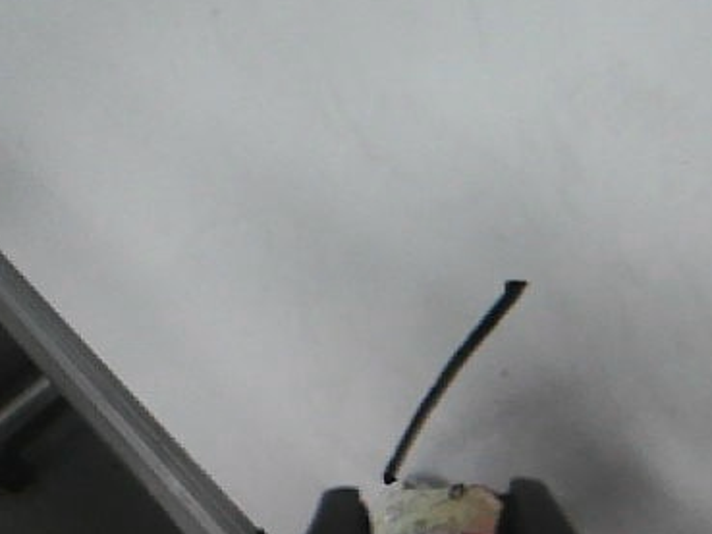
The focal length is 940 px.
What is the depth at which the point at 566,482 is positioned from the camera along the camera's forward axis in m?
0.193

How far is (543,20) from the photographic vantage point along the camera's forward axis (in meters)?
0.178

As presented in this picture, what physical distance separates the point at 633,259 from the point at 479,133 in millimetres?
41

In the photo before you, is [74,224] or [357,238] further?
[74,224]

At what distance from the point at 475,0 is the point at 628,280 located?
62 mm

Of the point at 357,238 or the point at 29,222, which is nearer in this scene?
the point at 357,238

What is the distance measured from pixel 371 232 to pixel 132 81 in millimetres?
87

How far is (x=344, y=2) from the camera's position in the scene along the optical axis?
209 mm

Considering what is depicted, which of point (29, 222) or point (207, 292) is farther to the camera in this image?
point (29, 222)

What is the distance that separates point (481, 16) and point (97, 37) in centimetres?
12.4

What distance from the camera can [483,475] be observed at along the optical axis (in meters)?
0.207

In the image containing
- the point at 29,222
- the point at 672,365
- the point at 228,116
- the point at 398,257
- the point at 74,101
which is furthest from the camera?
the point at 29,222

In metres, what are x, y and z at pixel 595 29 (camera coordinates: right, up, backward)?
(0.044, 0.043, -0.171)

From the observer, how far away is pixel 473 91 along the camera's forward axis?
7.52 inches

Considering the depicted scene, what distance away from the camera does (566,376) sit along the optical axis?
7.44 inches

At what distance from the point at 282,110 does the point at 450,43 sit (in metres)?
0.050

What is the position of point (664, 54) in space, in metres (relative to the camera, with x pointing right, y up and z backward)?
(0.054, 0.037, -0.163)

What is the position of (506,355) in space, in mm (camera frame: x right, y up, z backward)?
(32, -19, -197)

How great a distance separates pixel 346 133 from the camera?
215 millimetres

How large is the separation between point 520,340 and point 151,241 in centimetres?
11.7

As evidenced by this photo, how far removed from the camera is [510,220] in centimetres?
19.1

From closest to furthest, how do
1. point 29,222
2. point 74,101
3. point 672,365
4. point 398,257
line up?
point 672,365
point 398,257
point 74,101
point 29,222

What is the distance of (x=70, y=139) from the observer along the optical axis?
284mm
